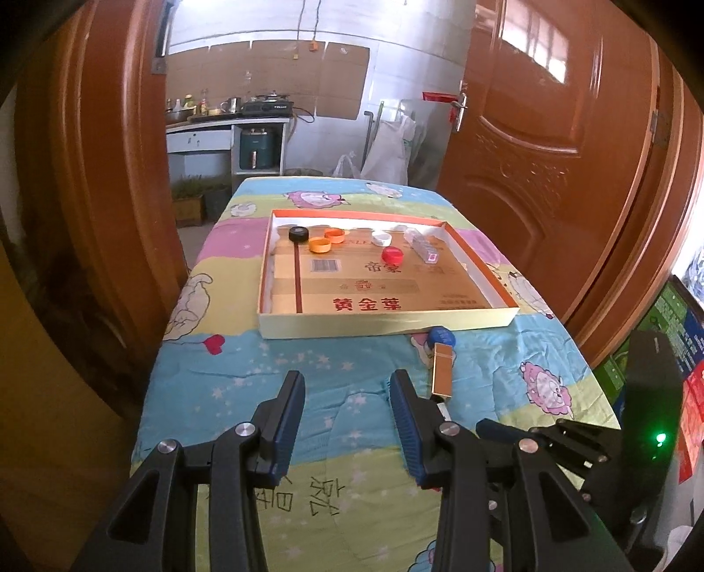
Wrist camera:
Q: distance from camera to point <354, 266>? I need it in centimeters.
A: That's 34.4 cm.
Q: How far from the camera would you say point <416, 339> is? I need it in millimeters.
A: Point <416, 339> sits about 271 mm away.
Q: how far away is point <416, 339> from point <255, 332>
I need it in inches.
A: It comes to 6.3 in.
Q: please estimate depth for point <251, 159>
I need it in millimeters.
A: Looks like 1489 mm.
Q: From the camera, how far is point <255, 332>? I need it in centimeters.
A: The depth is 24.5 cm.
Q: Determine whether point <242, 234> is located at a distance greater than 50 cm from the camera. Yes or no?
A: No.
